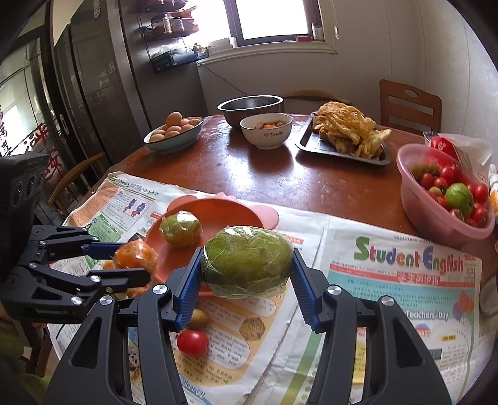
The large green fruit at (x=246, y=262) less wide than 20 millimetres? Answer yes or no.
no
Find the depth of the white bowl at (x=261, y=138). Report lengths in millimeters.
367 millimetres
